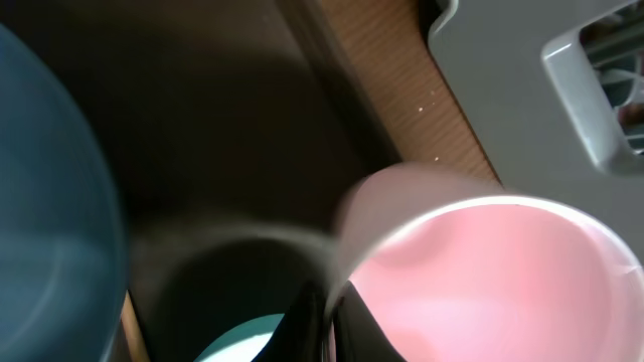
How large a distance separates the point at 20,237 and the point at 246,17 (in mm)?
143

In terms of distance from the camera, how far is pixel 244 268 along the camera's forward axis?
162 millimetres

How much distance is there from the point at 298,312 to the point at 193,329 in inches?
4.30

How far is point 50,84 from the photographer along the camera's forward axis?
0.141 meters

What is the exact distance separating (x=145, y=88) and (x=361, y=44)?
112mm

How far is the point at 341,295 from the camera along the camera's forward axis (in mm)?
77

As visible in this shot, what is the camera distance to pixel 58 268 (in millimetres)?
142

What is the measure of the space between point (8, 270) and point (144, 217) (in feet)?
0.187

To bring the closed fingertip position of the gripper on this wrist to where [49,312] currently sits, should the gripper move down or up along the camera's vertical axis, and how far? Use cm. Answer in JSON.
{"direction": "down", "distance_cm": 2.3}

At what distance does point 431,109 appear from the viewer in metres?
0.186

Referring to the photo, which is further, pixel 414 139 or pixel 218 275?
pixel 414 139

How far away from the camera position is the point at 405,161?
18.2 centimetres

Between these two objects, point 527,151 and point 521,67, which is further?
point 527,151

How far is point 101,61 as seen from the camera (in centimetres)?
14.9

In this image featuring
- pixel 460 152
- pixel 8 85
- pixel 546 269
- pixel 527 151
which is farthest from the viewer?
pixel 460 152

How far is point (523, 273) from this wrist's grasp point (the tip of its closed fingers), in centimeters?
6.6

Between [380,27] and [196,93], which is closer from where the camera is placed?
[196,93]

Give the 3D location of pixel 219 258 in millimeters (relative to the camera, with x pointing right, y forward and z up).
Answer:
(-51, 160, -38)

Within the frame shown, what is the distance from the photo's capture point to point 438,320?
11.4cm

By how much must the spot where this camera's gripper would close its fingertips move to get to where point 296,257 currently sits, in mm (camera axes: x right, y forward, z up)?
(-13, 72, -5)

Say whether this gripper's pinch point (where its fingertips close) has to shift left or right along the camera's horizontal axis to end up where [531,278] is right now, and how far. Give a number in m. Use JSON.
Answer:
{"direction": "right", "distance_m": 0.067}

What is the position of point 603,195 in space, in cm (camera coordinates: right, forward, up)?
(12.4, 14.4, -0.6)

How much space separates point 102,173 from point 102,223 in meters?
0.022

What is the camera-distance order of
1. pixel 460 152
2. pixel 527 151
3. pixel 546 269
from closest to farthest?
pixel 546 269 → pixel 527 151 → pixel 460 152

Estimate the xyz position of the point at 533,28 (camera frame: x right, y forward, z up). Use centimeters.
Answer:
(8.5, 13.2, 6.2)

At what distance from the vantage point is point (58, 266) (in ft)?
0.465

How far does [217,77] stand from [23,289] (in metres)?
0.126
